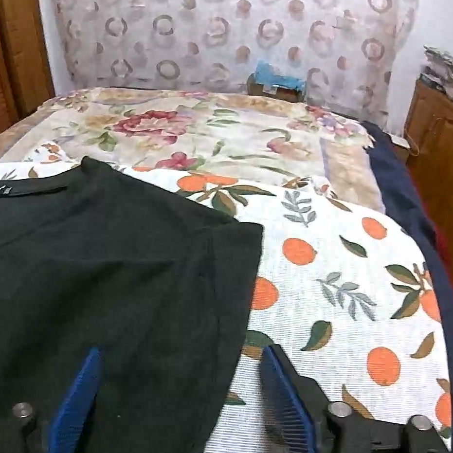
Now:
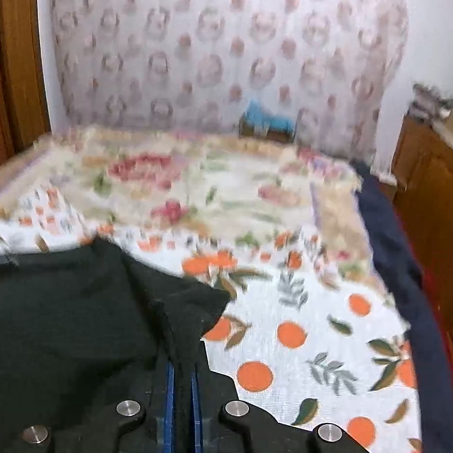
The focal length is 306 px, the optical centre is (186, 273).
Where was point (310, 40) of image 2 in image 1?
[318, 1]
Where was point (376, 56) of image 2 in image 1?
[387, 19]
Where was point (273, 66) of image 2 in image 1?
[280, 26]
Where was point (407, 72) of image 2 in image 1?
[419, 38]
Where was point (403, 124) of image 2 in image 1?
[415, 89]
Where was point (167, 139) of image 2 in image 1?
[173, 97]
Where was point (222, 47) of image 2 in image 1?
[228, 8]
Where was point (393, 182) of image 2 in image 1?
[406, 145]
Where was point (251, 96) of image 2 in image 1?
[260, 56]
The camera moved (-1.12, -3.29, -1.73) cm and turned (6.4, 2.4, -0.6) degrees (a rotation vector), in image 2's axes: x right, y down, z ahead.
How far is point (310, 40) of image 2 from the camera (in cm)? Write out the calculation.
Match in image 1: (318, 1)
Lens distortion: too large to triangulate
Estimated depth: about 121.1 cm
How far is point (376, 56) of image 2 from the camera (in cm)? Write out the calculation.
Match in image 1: (387, 19)
Lens distortion: too large to triangulate
Estimated depth: about 113.1 cm
